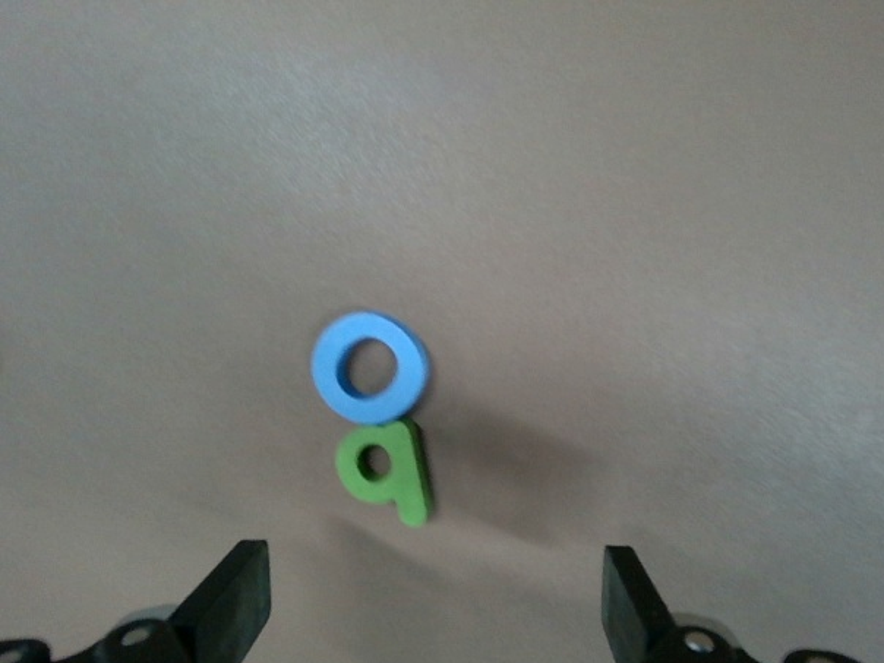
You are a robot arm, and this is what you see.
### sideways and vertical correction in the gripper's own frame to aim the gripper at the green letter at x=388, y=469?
16 millimeters to the left, then 26 millimeters up.

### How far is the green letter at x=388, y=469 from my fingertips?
34 millimeters.

